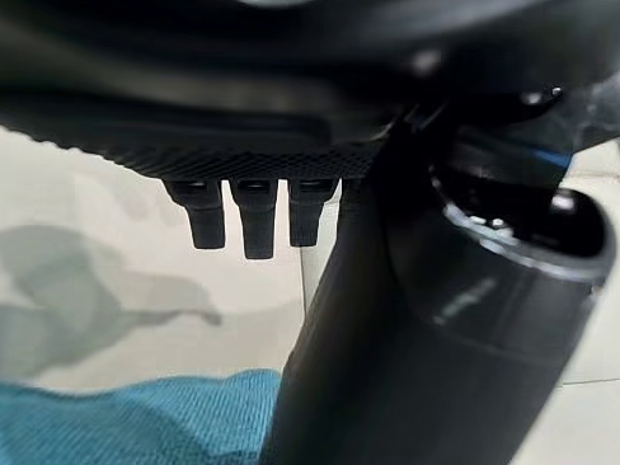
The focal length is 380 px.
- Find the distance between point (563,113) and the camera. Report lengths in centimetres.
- Roughly 6.3 centimetres
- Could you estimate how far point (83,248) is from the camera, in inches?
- Roughly 7.1 inches
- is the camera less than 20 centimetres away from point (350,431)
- Yes
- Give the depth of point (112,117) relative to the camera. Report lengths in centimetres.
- Roughly 6.1 centimetres
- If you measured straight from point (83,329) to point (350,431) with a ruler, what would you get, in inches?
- Roughly 5.9 inches
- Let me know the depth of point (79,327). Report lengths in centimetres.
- Roughly 17.5 centimetres
